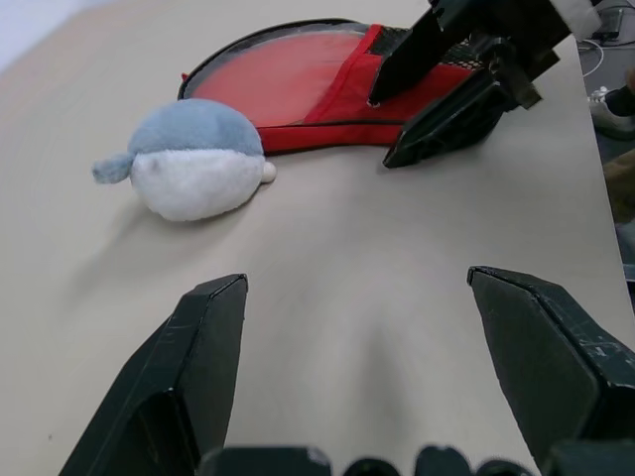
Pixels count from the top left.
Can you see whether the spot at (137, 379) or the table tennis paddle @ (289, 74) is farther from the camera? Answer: The table tennis paddle @ (289, 74) is further.
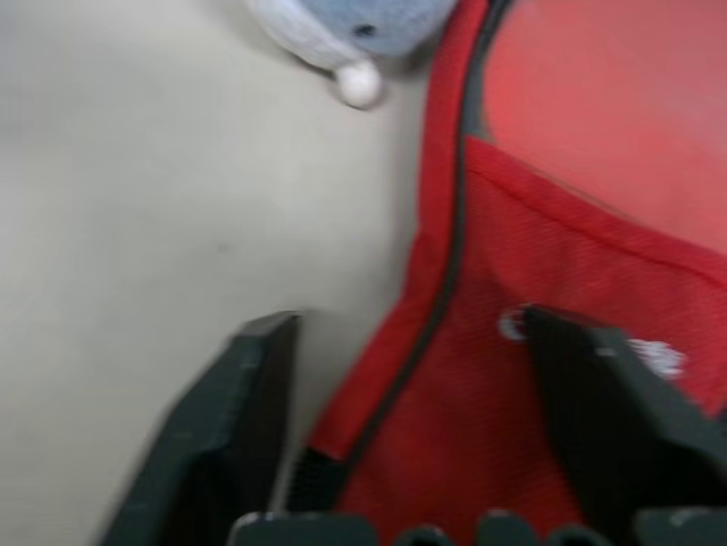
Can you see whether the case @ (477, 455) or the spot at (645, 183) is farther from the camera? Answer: The spot at (645, 183) is further.
